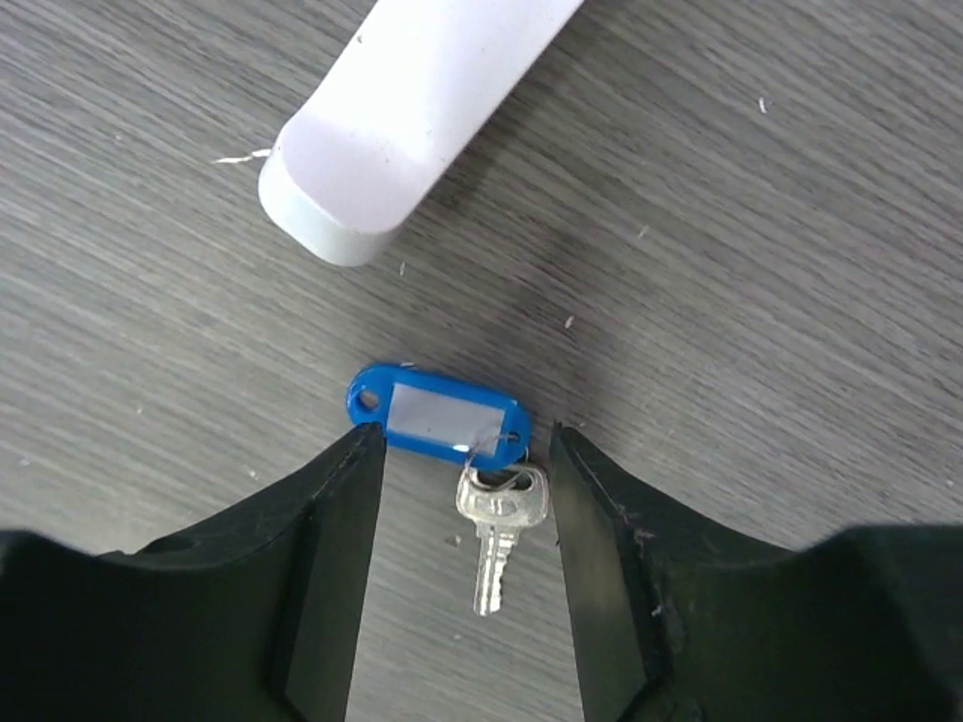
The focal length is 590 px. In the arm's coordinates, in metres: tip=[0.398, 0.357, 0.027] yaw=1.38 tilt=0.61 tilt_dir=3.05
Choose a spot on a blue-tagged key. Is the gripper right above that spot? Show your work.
Blue-tagged key: pixel (432, 414)
Spot straight below the gripper: (467, 428)
Offset right in the image: about -0.010 m
Offset up in the image: about 0.003 m
Image right, in the arm's axes = (cos(yaw), sin(yaw)) = (cos(1.38), sin(1.38)) = (0.190, 0.982)
Image up, in the arm's axes = (-sin(yaw), cos(yaw)) = (-0.982, 0.190)
Move = offset right * image right + offset up * image up = -0.010 * (0.190, 0.982) + 0.003 * (-0.982, 0.190) = (-0.005, -0.009) m
Goal = tip + move = (0.398, 0.357) + (-0.005, -0.009) = (0.393, 0.348) m
Distance to move = sqrt((-0.005)^2 + (-0.009)^2) = 0.010 m
Lined up (within 0.02 m)? 0.010 < 0.02, so yes
